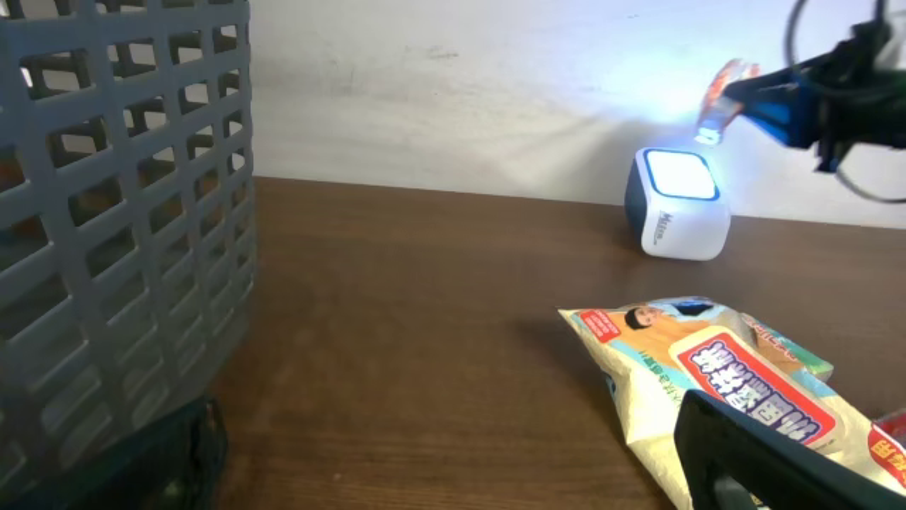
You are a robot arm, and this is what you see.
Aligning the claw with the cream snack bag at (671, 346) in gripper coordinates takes 14.7 cm right and 11.9 cm down.
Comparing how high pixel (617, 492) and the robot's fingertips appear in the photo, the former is lower.
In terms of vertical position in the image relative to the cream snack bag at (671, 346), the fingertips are further down.
